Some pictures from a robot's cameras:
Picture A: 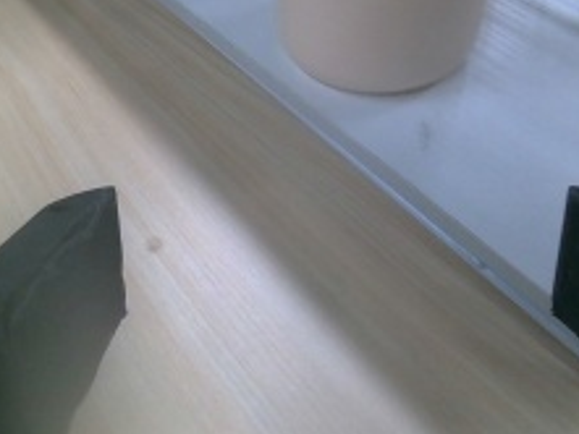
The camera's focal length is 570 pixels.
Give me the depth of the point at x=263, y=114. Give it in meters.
About 0.240 meters
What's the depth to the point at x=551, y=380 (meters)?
About 0.170 meters
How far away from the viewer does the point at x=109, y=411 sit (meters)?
About 0.169 meters
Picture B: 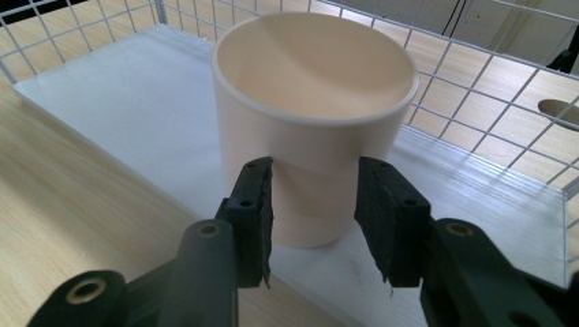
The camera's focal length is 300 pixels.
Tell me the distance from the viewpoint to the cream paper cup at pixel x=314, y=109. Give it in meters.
About 0.181 meters
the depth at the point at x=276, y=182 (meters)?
About 0.110 meters
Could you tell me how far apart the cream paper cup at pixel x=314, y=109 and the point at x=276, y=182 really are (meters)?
About 0.084 meters
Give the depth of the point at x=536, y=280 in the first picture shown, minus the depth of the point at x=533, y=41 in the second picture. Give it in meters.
-1.060 meters
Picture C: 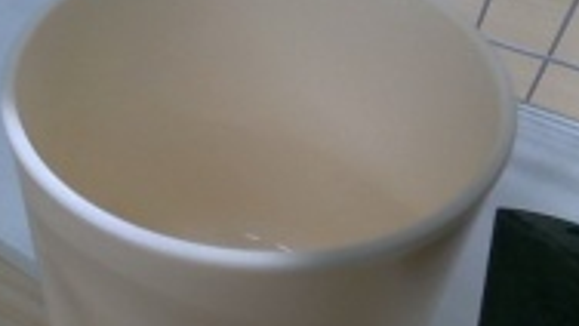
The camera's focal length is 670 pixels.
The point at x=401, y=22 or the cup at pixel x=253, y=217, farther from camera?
The cup at pixel x=253, y=217
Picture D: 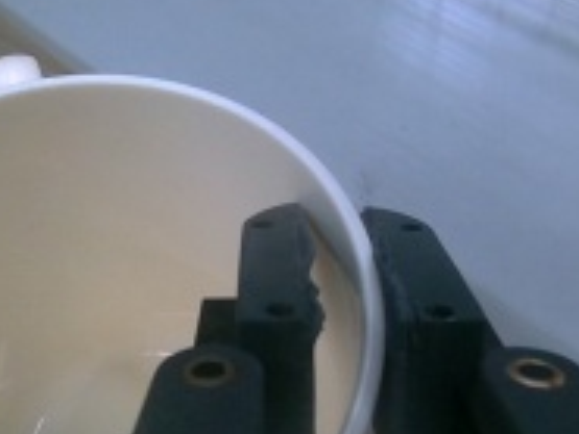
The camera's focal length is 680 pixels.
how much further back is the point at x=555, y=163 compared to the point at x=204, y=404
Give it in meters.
About 0.141 meters
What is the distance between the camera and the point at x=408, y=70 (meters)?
About 0.235 meters
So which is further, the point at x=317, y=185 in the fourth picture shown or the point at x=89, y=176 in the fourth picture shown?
The point at x=89, y=176 in the fourth picture shown
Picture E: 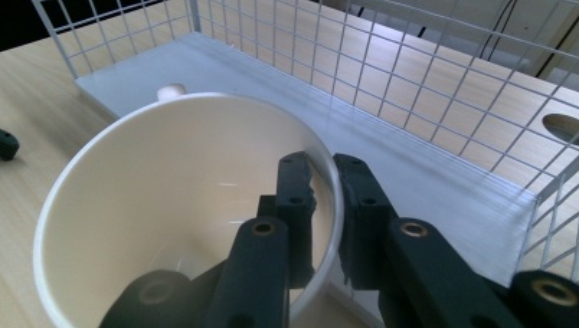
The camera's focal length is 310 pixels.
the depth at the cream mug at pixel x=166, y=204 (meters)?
About 0.164 meters
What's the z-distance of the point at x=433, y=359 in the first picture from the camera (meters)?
About 0.175 meters
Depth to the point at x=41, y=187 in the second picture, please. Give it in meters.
About 0.193 meters
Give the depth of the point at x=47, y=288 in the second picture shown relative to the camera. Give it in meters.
About 0.153 meters
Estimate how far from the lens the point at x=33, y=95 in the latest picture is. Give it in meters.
About 0.311 meters
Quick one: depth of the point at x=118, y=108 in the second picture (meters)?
About 0.227 meters
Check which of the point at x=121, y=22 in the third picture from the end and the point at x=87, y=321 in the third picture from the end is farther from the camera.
The point at x=121, y=22 in the third picture from the end
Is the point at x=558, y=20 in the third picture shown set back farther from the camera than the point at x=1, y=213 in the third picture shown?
Yes
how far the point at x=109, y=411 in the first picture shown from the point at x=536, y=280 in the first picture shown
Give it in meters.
About 0.132 meters
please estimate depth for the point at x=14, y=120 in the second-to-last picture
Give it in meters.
About 0.132 meters
